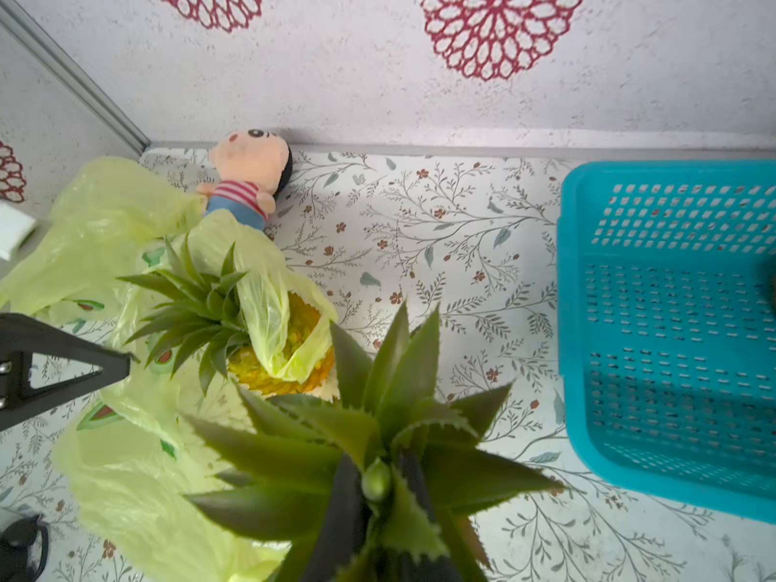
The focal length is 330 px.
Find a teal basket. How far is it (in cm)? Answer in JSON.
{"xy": [704, 396], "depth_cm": 30.8}
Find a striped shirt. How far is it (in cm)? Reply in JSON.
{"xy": [235, 190], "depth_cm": 46.6}
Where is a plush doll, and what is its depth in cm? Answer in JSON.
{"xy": [252, 158], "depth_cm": 47.1}
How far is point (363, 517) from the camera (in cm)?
7.7
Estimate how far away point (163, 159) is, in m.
0.670
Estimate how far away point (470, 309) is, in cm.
39.5
